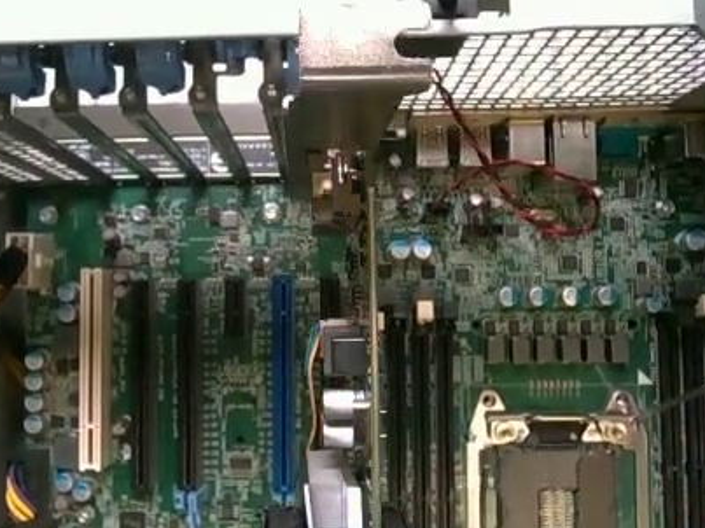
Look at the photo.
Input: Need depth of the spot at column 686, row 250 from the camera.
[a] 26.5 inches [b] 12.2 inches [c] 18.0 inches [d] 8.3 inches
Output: [b] 12.2 inches
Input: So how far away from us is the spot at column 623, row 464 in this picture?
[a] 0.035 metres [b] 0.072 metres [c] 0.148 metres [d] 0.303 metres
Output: [d] 0.303 metres
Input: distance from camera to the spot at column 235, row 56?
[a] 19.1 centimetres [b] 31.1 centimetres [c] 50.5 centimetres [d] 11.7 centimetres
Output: [a] 19.1 centimetres
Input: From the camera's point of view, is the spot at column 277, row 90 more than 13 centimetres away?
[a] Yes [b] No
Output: [a] Yes
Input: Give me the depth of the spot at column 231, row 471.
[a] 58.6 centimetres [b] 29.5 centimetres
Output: [b] 29.5 centimetres
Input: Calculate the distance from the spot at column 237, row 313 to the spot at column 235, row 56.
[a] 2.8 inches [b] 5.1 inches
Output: [b] 5.1 inches
